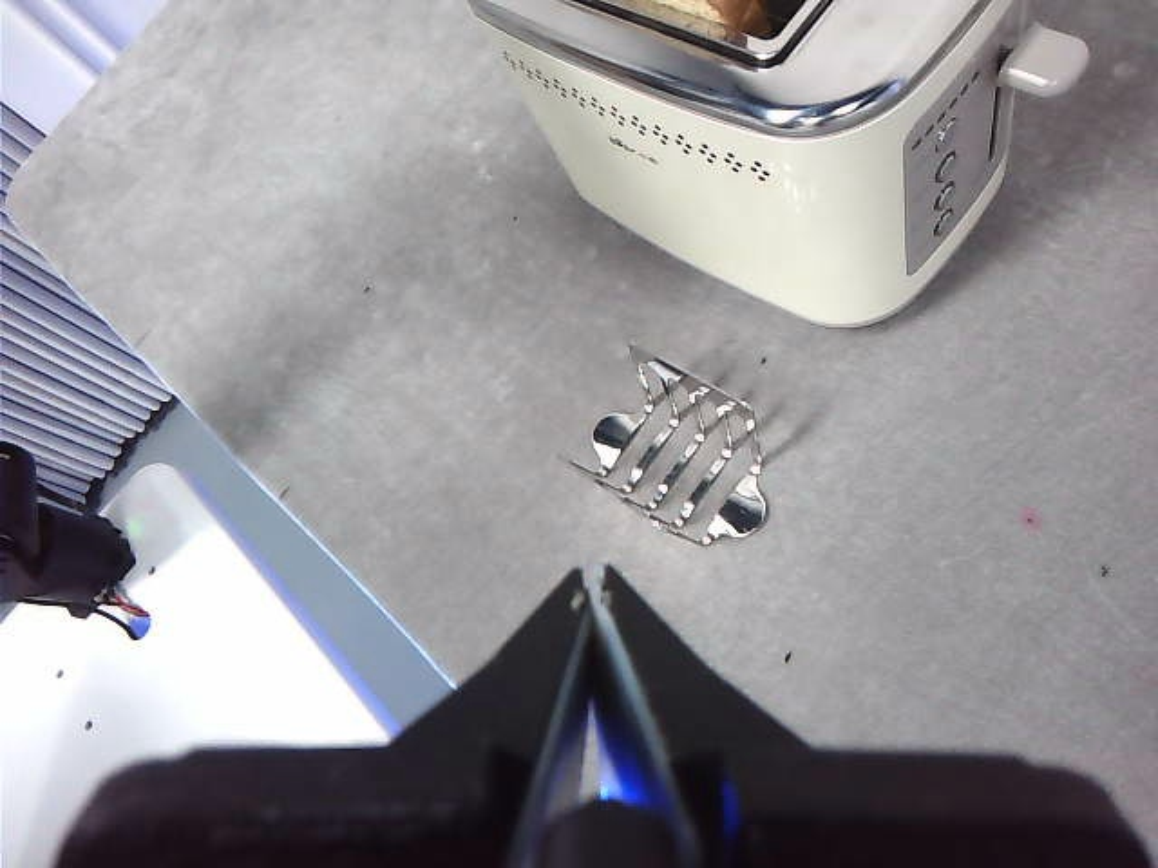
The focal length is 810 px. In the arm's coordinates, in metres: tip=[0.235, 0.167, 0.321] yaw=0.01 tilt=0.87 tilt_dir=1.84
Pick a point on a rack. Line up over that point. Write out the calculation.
Rack: at (677, 454)
Where the gripper would land: (779, 770)
Gap right in the picture ≈ -0.040 m
Gap up in the picture ≈ 0.165 m
Picture right, in the arm's axes = (cos(yaw), sin(yaw)) = (cos(0.01), sin(0.01)) = (1.000, 0.010)
Picture up, in the arm's axes = (-sin(yaw), cos(yaw)) = (-0.010, 1.000)
Move = gap right * picture right + gap up * picture up = -0.040 * (1.000, 0.010) + 0.165 * (-0.010, 1.000) = (-0.042, 0.165) m
New position = tip + move = (0.235, 0.167) + (-0.042, 0.165) = (0.193, 0.332) m
Length of the move = sqrt((-0.042)^2 + 0.165^2) = 0.170 m
Lined up before moving (within 0.02 m)? 0.170 >= 0.02, so no
